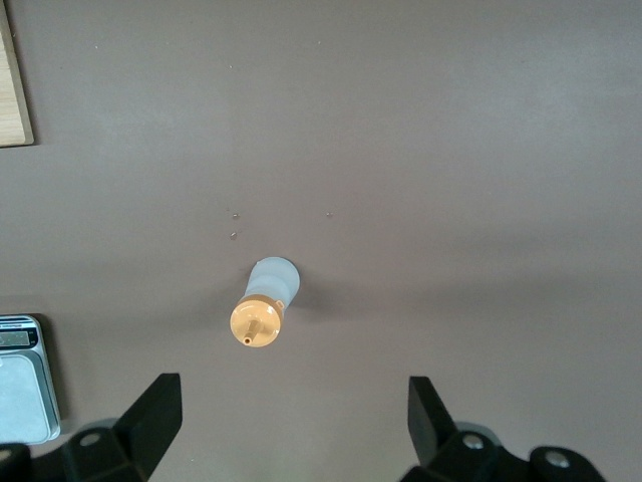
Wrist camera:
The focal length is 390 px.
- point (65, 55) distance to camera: 50.6 centimetres.
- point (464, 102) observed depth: 50.7 centimetres.
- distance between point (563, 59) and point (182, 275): 59.1 centimetres.
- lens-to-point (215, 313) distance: 57.6 centimetres.
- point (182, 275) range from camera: 56.5 centimetres.
